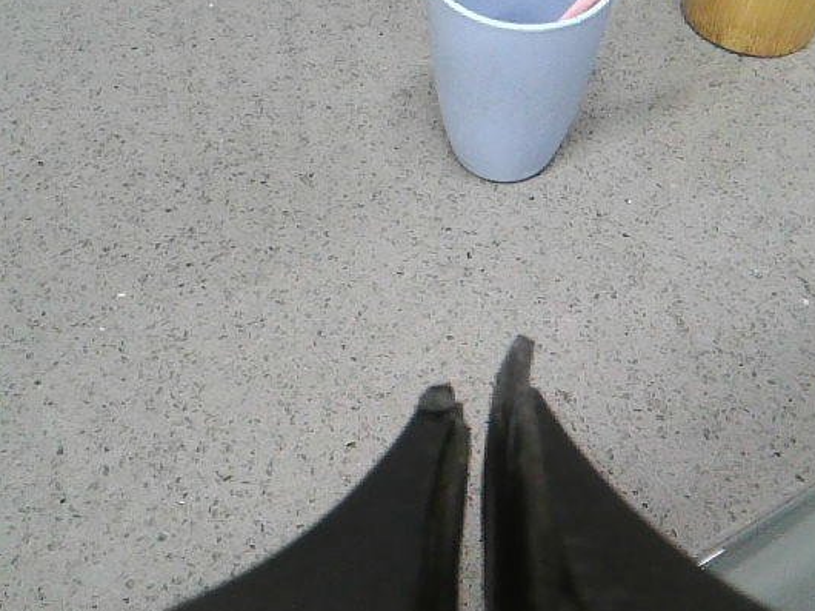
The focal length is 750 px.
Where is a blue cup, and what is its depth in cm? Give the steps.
Pixel: (511, 63)
Edges: (434, 56), (594, 56)
Span in pixels = 594 - 434 = 160 px
Physical span ~ 6.7 cm
Distance from the camera = focal length * physical span / span in pixels = 750 * 6.7 / 160 = 31.4 cm
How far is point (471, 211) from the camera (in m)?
0.37
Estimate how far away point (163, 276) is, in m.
0.34
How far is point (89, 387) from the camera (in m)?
0.31
